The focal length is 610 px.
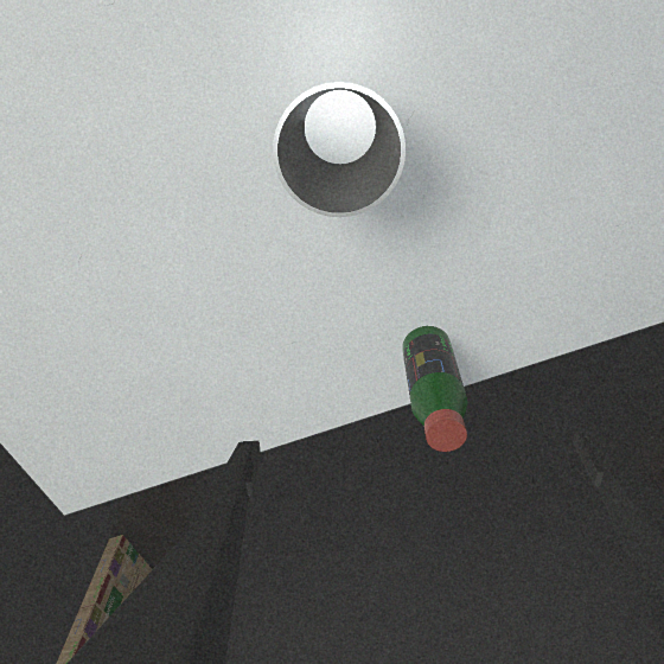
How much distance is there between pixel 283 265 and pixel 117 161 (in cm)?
15.5

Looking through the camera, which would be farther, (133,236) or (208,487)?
(208,487)

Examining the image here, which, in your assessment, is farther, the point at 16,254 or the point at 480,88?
the point at 16,254

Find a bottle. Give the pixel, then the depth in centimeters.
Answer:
(435, 387), 47.0 centimeters

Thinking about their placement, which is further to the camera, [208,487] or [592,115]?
[208,487]

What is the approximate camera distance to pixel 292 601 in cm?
193.2

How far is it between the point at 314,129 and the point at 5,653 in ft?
7.716

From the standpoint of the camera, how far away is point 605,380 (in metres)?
1.491

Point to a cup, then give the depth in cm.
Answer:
[339, 149], 47.0 cm

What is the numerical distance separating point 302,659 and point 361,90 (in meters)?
2.136

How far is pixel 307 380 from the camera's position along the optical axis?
582mm

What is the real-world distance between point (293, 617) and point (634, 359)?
1.313m

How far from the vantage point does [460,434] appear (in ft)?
1.474

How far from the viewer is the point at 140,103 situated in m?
0.459

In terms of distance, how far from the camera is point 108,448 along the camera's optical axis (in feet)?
2.065

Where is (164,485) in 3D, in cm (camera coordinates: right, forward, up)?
(-46.8, 169.3, -42.8)

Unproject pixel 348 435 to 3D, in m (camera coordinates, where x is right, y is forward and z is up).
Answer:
(0.042, 1.593, -0.272)

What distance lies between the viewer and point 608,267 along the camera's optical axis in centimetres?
51.8

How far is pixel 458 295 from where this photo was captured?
53.4cm
